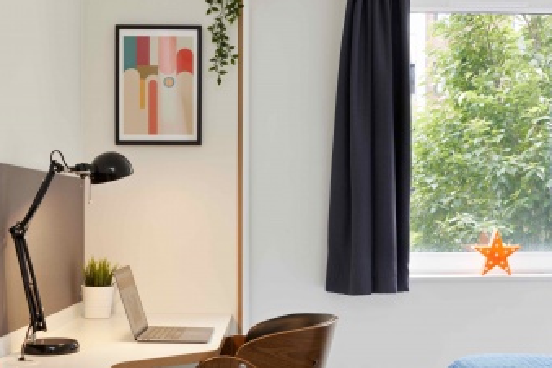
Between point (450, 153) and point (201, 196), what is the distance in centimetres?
175

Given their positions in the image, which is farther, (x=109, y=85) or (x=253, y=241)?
(x=253, y=241)

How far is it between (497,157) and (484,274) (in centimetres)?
67

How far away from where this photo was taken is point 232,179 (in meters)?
3.72

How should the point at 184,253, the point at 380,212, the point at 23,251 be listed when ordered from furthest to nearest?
the point at 380,212, the point at 184,253, the point at 23,251

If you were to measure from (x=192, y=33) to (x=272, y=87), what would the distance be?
1041 mm

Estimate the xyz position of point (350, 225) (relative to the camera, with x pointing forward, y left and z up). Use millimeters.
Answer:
(4519, -389, -215)

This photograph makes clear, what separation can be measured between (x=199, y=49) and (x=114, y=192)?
2.29 feet

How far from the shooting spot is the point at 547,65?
16.2 ft

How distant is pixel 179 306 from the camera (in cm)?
367

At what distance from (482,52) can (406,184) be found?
934 mm

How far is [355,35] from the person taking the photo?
179 inches

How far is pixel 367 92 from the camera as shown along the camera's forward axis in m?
4.55

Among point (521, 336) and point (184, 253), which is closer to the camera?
point (184, 253)

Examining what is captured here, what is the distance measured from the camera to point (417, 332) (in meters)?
4.69

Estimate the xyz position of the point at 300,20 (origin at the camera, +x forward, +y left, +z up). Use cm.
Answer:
(470, -13, 87)

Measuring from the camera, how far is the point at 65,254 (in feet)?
11.1

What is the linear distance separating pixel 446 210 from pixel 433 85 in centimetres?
70

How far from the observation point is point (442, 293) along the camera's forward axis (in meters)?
4.71

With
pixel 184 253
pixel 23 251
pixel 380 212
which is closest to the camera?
pixel 23 251

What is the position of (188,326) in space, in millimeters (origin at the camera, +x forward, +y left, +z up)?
(3247, 323, -528)

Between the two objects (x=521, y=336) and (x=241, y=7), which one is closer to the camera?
(x=241, y=7)

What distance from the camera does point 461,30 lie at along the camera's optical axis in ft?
16.1
